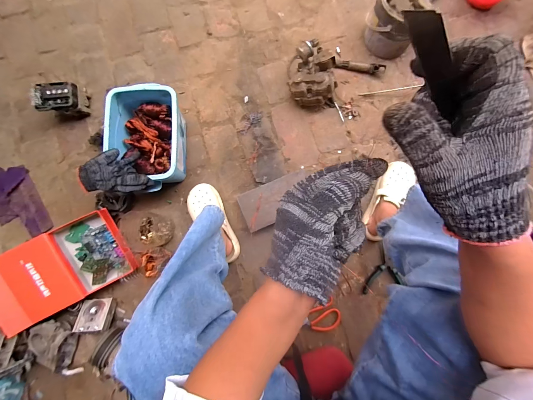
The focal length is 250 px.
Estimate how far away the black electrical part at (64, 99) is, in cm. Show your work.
Edge pixels: (30, 93), (90, 103)
True size ≈ 19.4 cm
Size in pixels = √((90 − 30)² + (103 − 93)²) = 61 px
Depth = focal length × true size / size in pixels = 250 × 19.4 / 61 = 79.5 cm
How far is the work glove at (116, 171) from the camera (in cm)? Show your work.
Edge pixels: (78, 178), (153, 181)
True size ≈ 20.2 cm
Size in pixels = √((153 − 78)² + (181 − 178)²) = 75 px
Depth = focal length × true size / size in pixels = 250 × 20.2 / 75 = 67.3 cm
